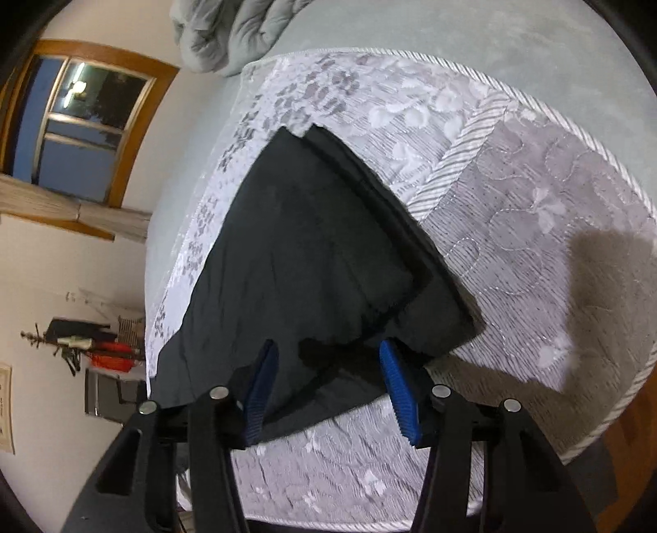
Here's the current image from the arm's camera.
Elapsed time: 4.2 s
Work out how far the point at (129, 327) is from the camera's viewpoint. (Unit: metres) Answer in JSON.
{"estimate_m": 2.111}
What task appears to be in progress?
The gripper appears to be folding or handling a piece of fabric.
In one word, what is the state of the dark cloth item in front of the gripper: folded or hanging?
Folded
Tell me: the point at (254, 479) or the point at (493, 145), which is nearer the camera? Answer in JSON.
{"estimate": "point at (493, 145)"}
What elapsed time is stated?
The stated elapsed time is 4.2 seconds.
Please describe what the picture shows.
The picture shows a two-jawed gripper with blue pads in front of a black fabric item lying on a patterned, pale quilted cover, with a wood-framed window and a rack of hanging items in the background.
